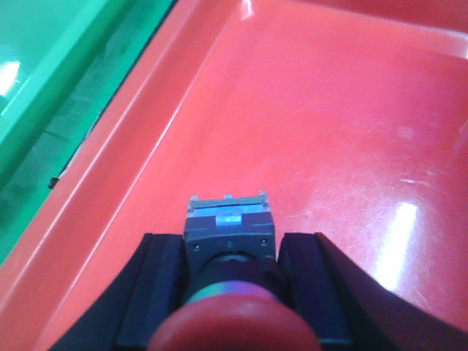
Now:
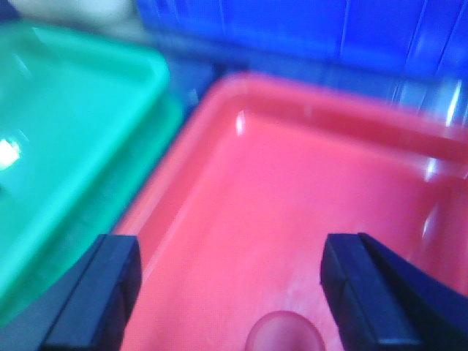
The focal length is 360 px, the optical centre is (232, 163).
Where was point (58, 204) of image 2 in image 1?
[12, 109]
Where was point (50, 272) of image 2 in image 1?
[16, 193]
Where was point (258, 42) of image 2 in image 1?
out of view
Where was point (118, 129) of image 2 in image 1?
[84, 10]
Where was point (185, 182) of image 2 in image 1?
[174, 79]
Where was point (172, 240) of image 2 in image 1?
[161, 153]
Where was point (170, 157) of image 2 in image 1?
[152, 45]
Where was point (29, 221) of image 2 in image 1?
out of view
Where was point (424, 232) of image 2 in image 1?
out of view
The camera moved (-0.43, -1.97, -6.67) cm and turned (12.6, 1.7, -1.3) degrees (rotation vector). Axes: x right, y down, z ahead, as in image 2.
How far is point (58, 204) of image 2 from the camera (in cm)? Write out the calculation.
Match in image 1: (12, 109)
Lens distortion: small
Without the rotation = (12, 109) rotated by (-12.6, -1.7, 1.3) degrees = (0, 183)
Shift in x = 0 - 58 = -58 px
Pixels from centre = 0 - 232 = -232 px
Depth = (focal length × move right - pixels from centre × move ahead) / shift = (360 × (-0.43) - (-232) × (-6.67)) / (-58) = (-154.8 - 1547.44) / (-58) = -1702.24 / (-58) = 29.3 cm
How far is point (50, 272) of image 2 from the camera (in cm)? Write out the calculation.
Match in image 1: (16, 193)
Lens distortion: small
Without the rotation = (16, 193) rotated by (-12.6, -1.7, 1.3) degrees = (-10, 271)
Shift in x = -10 - 50 = -60 px
Pixels from centre = -10 - 232 = -242 px
Depth = (focal length × move right - pixels from centre × move ahead) / shift = (360 × (-0.43) - (-242) × (-6.67)) / (-60) = (-154.8 - 1614.14) / (-60) = -1768.94 / (-60) = 29.5 cm
